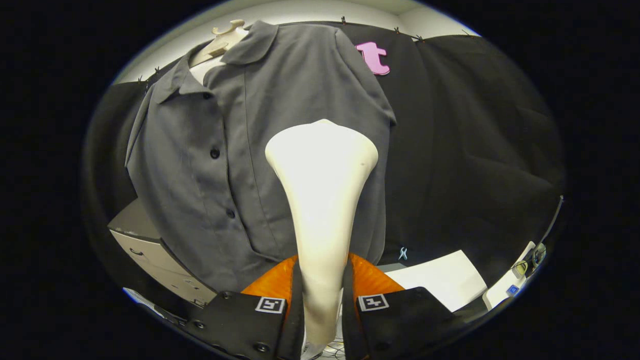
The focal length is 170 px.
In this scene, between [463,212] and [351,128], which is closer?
[351,128]

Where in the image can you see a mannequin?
(220, 43)

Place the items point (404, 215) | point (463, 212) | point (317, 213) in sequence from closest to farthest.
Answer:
point (317, 213)
point (463, 212)
point (404, 215)

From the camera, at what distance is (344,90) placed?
178 mm

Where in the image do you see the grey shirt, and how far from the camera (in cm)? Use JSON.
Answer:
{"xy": [236, 164], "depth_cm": 20.3}

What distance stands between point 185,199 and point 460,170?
1.164 m

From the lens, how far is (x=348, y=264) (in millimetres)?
111

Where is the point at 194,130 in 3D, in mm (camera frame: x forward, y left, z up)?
(182, 181, 85)

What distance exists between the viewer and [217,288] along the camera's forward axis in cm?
24.5

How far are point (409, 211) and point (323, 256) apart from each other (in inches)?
46.06

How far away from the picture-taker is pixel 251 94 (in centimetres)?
17.9

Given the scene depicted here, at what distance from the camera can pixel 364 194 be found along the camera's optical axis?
204 mm

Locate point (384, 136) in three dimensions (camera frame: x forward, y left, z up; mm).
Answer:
(180, -75, 58)

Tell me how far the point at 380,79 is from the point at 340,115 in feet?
2.634

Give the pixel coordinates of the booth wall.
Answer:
(477,149)

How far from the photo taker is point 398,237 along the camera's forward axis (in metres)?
1.181

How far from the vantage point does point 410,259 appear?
1177 mm

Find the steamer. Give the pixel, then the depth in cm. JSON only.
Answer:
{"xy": [321, 200], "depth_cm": 12.3}

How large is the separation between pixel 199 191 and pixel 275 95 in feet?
0.639

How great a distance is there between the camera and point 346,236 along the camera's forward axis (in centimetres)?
12.0

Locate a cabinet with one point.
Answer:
(143,246)

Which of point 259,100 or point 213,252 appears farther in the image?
point 213,252
